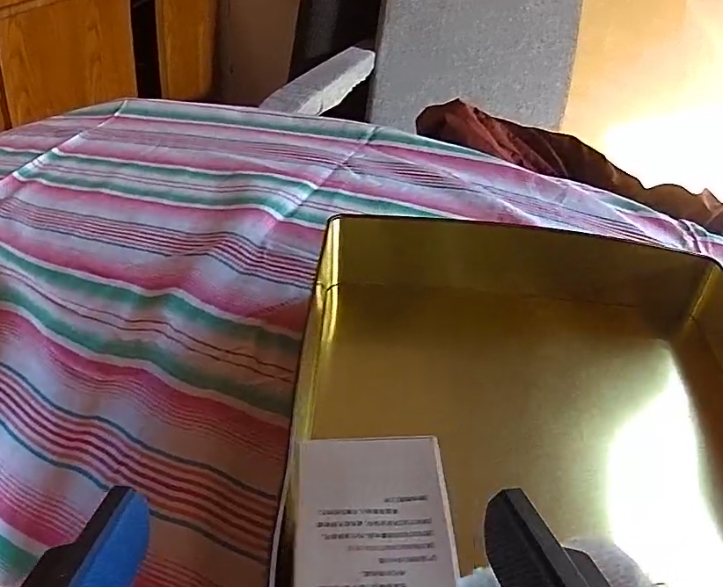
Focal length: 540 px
(1) Report the depth value at the spot at (722, 61). In centimetres, please. Number only.
Solution: 80.2
(2) Is the spot at (367, 308) or is the spot at (64, 206) the farther one from the camera?
Solution: spot at (64, 206)
(3) Compared with the spot at (533, 96), is the spot at (94, 375) closer to the camera?
Solution: Yes.
